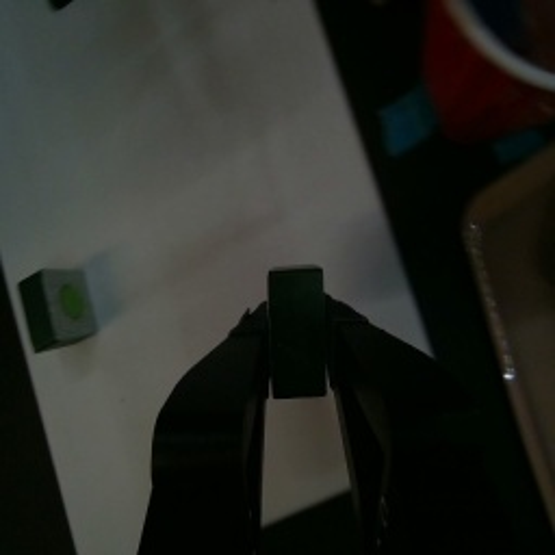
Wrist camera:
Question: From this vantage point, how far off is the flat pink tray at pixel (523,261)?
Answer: About 0.196 meters

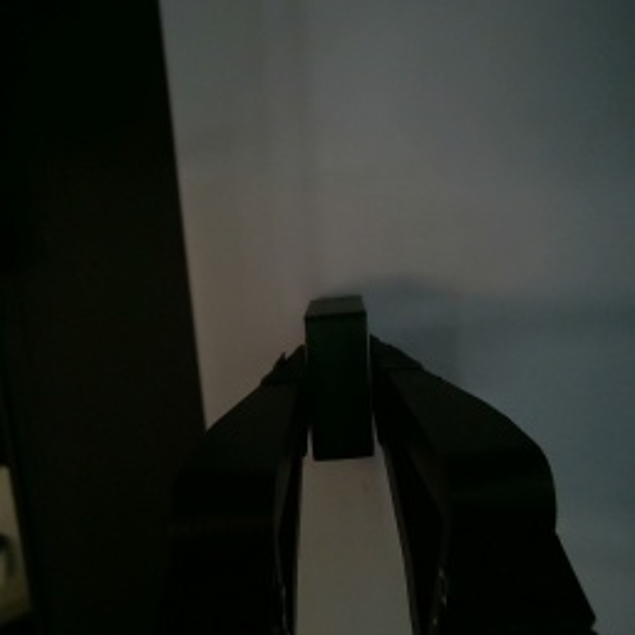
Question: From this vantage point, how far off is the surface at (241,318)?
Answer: About 0.175 meters

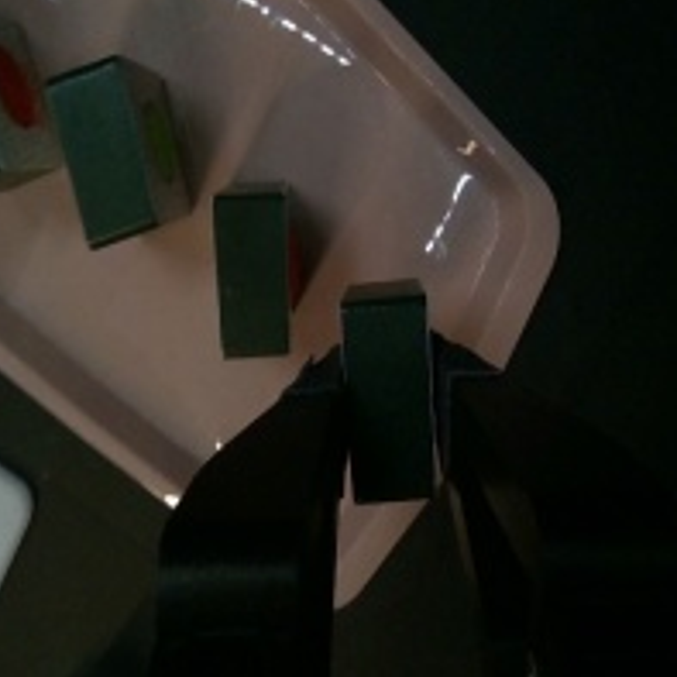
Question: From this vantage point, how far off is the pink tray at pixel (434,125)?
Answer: About 0.175 meters

